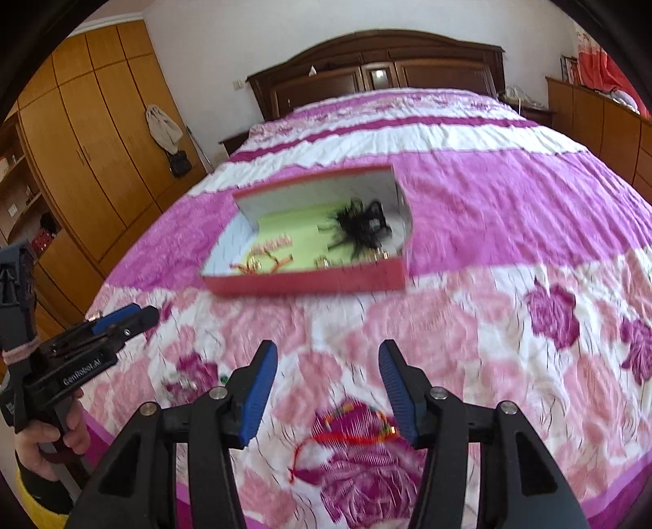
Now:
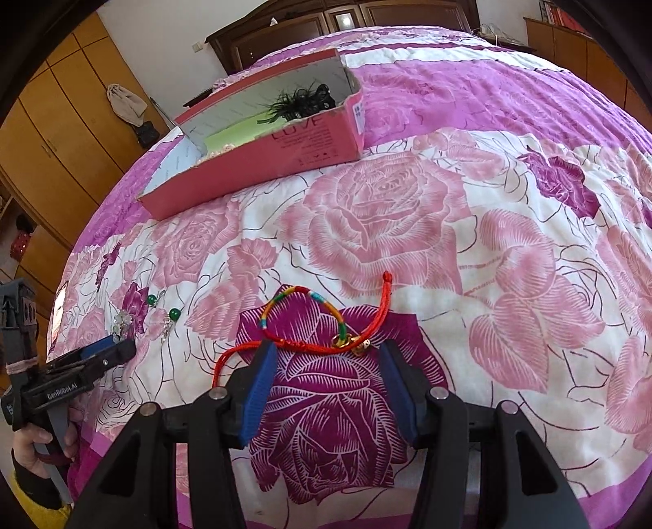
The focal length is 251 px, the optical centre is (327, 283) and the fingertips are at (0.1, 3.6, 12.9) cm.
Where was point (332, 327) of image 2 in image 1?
[378, 426]
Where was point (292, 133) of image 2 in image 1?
[358, 269]
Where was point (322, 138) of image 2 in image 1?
[379, 274]
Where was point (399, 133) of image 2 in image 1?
[437, 266]
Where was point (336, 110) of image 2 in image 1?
[396, 259]
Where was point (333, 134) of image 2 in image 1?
[389, 273]
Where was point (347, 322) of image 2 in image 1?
[388, 423]
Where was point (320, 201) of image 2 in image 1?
[375, 331]
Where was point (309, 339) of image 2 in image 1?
[363, 434]
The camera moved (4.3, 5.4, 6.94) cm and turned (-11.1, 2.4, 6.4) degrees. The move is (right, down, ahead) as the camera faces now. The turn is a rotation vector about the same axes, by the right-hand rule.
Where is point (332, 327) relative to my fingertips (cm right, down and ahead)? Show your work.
In image 1: (378, 426)
Lens distortion: too large to triangulate
Estimated depth: about 12.1 cm
Right of the camera = (x - centre x) * depth / focal length = (332 - 327) * 12.1 / 251 = 0.2 cm
Down from the camera = (y - centre y) * depth / focal length = (327 - 283) * 12.1 / 251 = 2.1 cm
Offset = (right, down, depth) - fingertips = (0.2, 2.1, 12.1) - (0.1, 3.6, 12.9) = (0.1, -1.5, -0.8) cm
Is that point where the fingertips would close? maybe
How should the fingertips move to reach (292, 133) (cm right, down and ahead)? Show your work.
In image 1: (358, 269)
Lens distortion: too large to triangulate
Estimated depth: about 17.1 cm
Right of the camera: about -2.7 cm
Down from the camera: about -11.8 cm
Offset = (right, down, depth) - fingertips = (-2.7, -11.8, 17.1) - (0.1, 3.6, 12.9) = (-2.8, -15.4, 4.2) cm
Is that point where the fingertips would close? no
